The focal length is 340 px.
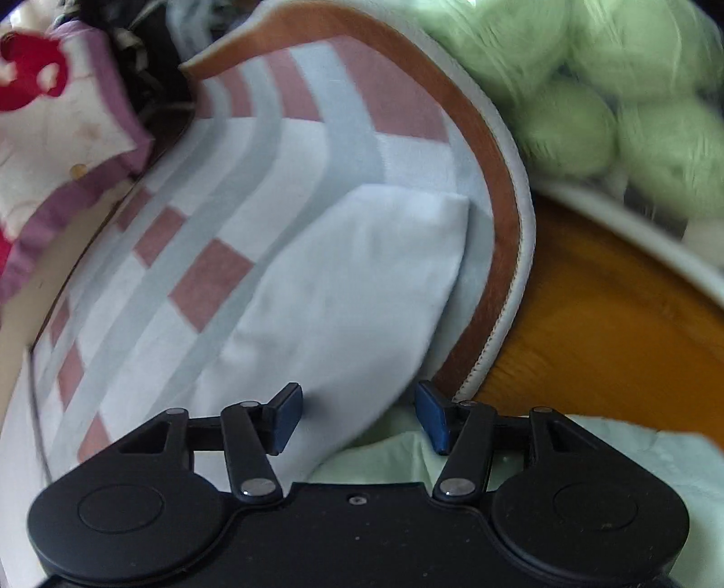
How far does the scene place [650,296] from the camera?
0.433 ft

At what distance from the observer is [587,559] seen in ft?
0.11

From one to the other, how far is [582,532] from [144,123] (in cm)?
54.8

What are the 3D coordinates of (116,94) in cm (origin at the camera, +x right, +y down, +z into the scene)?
(-31.6, -28.2, 27.8)

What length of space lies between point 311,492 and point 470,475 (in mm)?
31

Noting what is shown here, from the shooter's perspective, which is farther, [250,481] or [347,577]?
[250,481]

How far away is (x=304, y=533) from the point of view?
1.77 inches

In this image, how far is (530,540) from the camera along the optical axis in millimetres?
39

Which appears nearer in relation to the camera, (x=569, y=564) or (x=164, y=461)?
(x=569, y=564)

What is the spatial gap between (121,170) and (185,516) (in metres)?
0.48

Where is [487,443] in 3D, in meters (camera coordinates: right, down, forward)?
(0.029, 0.031, 0.071)

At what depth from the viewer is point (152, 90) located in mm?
314

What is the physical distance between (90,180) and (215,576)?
1.596ft

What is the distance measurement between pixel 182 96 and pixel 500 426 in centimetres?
49.8

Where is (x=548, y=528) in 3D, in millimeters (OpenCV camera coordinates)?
(31, 36, 41)

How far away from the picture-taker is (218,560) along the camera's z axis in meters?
0.04

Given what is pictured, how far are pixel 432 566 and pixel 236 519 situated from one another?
0.03m

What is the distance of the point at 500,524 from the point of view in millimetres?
44

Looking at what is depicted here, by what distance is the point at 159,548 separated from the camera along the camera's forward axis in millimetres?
35

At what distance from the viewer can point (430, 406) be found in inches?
4.16
